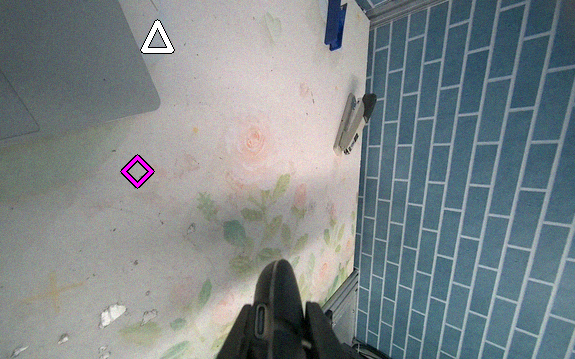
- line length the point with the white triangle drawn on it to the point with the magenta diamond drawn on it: 0.120 m
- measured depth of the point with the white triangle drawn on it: 0.190 m
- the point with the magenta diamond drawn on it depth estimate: 0.190 m
